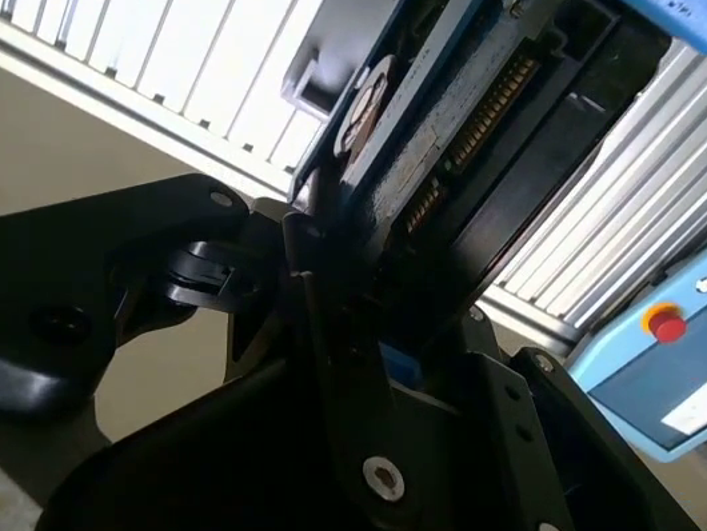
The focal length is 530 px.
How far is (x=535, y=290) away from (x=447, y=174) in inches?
17.73

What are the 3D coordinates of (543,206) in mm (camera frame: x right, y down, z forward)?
(37, -11, 102)

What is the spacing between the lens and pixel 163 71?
1.344ft

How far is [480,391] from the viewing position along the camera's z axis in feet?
0.32

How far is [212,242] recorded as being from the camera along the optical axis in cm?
10.4

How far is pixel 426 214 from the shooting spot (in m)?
0.11

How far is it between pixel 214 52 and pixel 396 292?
0.35m

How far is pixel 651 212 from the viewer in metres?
0.48

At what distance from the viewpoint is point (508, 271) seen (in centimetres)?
51.4

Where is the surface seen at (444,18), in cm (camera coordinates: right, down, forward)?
(2.3, -6.3, 13.1)

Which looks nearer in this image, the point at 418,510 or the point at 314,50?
the point at 418,510

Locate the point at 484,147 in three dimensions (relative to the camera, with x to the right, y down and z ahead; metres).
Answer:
(0.026, -0.023, 0.104)

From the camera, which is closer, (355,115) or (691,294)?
(355,115)

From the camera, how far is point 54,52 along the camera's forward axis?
1.306 ft

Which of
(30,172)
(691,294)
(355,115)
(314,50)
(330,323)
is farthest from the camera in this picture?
(30,172)

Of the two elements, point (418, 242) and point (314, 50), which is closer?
point (418, 242)

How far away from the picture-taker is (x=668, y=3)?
0.270ft

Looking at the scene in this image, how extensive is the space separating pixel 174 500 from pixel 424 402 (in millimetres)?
47

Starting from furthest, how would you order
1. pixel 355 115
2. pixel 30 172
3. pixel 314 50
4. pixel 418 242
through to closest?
pixel 30 172 > pixel 314 50 > pixel 355 115 > pixel 418 242

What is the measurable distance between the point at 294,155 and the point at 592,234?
286mm

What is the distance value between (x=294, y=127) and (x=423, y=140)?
1.093ft

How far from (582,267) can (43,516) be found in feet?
1.72

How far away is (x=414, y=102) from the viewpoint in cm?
13.0
